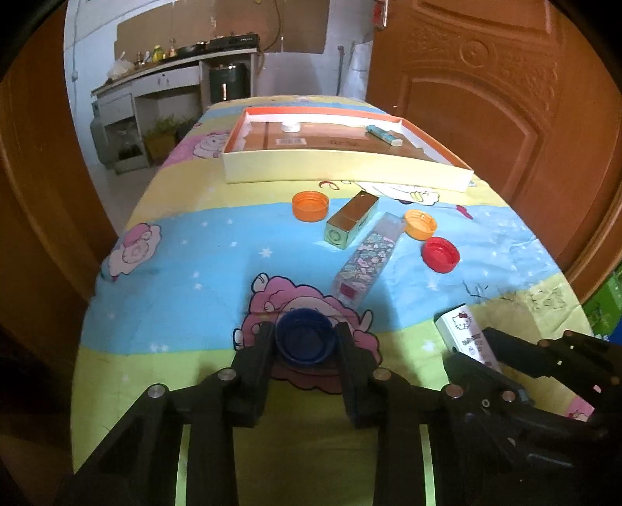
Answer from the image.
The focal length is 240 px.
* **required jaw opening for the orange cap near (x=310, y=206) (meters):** 0.029
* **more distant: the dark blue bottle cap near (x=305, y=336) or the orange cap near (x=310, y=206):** orange cap
